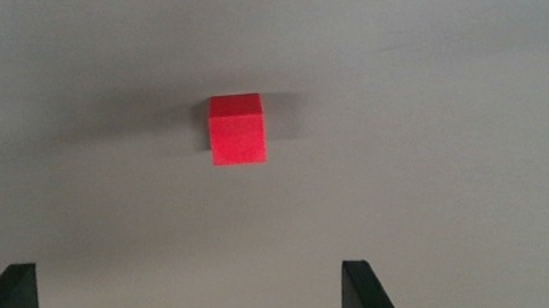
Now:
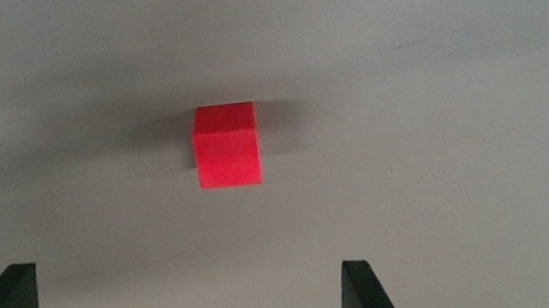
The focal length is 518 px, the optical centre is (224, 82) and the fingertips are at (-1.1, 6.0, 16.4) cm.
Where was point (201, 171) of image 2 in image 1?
[214, 149]
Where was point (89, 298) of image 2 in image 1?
[98, 275]
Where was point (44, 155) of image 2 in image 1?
[67, 138]
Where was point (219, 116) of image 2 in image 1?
[231, 103]
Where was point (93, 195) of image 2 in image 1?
[111, 174]
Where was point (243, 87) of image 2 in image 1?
[251, 79]
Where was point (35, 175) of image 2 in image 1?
[57, 156]
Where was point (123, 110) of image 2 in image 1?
[145, 97]
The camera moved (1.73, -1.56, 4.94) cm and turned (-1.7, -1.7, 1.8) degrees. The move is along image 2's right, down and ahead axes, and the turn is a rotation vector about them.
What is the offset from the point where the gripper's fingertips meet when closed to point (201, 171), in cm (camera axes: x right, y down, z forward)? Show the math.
In image 1: (214, 149)
Lens distortion: small
Without the rotation = (214, 149) rotated by (1.7, 1.7, -1.8) degrees = (231, 133)
Disparity in y = 133 - 171 = -38 px
Pixels from centre = 133 - 82 = 51 px
Depth = (focal length × move down - pixels from centre × move ahead) / disparity = (518 × (-1.56) - 51 × 4.94) / (-38) = (-808.08 - 251.94) / (-38) = -1060.02 / (-38) = 27.9 cm
Right of the camera = (x - centre x) × depth / focal length = (201 - 224) × 27.9 / 518 = -1.2 cm
Down from the camera = (y - centre y) × depth / focal length = (171 - 82) × 27.9 / 518 = 4.8 cm
Offset = (right, down, depth) - fingertips = (-1.2, 4.8, 27.9) - (-1.1, 6.0, 16.4) = (-0.1, -1.2, 11.5) cm
If I closed now, would that point be between the fingertips? no
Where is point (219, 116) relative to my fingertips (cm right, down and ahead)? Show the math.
In image 1: (231, 103)
Lens distortion: small
Without the rotation = (231, 103) rotated by (1.7, 1.7, -1.8) degrees = (247, 87)
Disparity in y = 87 - 116 = -29 px
Pixels from centre = 87 - 82 = 5 px
Depth = (focal length × move down - pixels from centre × move ahead) / disparity = (518 × (-1.56) - 5 × 4.94) / (-29) = (-808.08 - 24.7) / (-29) = -832.78 / (-29) = 28.7 cm
Right of the camera = (x - centre x) × depth / focal length = (219 - 224) × 28.7 / 518 = -0.3 cm
Down from the camera = (y - centre y) × depth / focal length = (116 - 82) × 28.7 / 518 = 1.9 cm
Offset = (right, down, depth) - fingertips = (-0.3, 1.9, 28.7) - (-1.1, 6.0, 16.4) = (0.8, -4.1, 12.3) cm
If I closed now, would that point be between the fingertips? no
